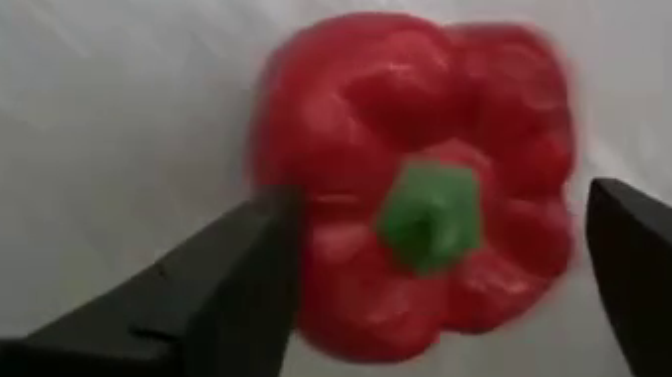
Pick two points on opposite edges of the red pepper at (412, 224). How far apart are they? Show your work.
True size ~ 6.1 cm
Endpoints: (412, 18), (412, 356)
Size in pixels = 356 - 18 = 338 px
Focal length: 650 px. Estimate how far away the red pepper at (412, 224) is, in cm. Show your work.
Depth = focal length * true size / size in pixels = 650 * 6.1 / 338 = 11.7 cm
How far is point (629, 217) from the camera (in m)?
0.089
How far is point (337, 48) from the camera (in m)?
0.118
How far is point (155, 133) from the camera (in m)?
0.173
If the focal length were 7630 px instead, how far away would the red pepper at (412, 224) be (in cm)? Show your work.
Depth = focal length * true size / size in pixels = 7630 * 6.1 / 338 = 137.7 cm
